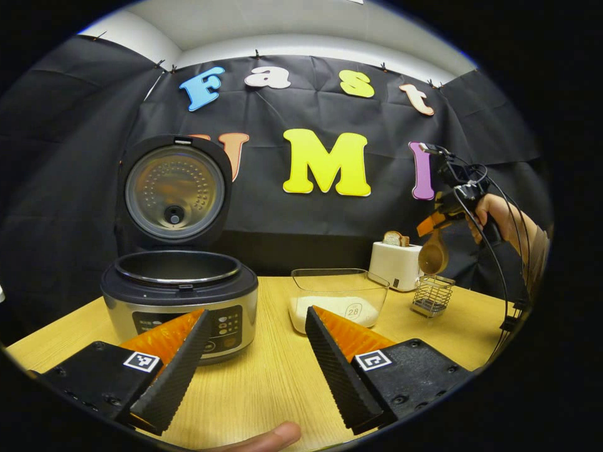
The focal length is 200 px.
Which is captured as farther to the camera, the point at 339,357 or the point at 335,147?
the point at 335,147

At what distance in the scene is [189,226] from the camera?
335 mm

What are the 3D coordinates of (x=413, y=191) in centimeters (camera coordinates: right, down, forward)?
(47.0, -15.6, 72.1)

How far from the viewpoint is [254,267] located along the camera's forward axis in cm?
68.0

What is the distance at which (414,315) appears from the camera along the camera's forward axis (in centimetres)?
37.8

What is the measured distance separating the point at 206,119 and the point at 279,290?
2.677ft

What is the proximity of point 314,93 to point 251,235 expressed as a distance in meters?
0.75

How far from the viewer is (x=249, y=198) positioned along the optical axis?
0.67m

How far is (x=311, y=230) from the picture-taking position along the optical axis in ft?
2.29

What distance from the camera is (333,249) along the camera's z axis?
721 millimetres

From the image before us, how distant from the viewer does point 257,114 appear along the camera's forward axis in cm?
69.2

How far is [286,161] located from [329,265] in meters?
0.46

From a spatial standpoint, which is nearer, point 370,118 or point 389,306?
point 389,306

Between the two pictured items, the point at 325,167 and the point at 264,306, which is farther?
the point at 325,167

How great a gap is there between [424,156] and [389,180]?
0.832ft

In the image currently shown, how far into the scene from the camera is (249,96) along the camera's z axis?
2.253 ft

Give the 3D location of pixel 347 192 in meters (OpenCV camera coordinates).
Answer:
(0.172, -0.138, 0.709)

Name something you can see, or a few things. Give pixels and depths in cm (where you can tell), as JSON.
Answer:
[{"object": "wire chopstick holder", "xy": [432, 294]}, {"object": "spoon", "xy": [433, 253]}, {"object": "white toaster", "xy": [396, 263], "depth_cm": 58.1}, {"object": "rice cooker", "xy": [178, 304], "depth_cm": 14.3}]
